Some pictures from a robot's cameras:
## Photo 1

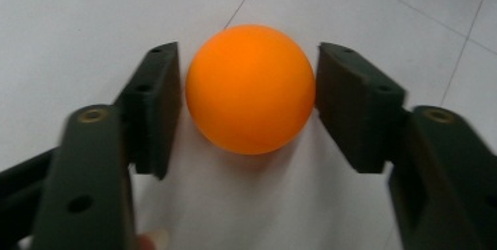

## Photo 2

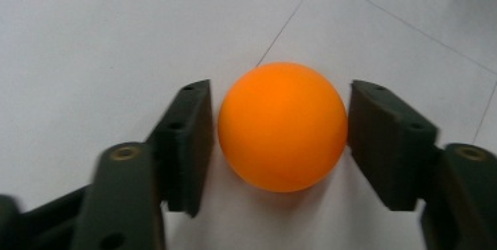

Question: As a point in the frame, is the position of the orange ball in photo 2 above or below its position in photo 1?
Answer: Below.

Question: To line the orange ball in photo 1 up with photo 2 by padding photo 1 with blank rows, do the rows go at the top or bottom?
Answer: Top.

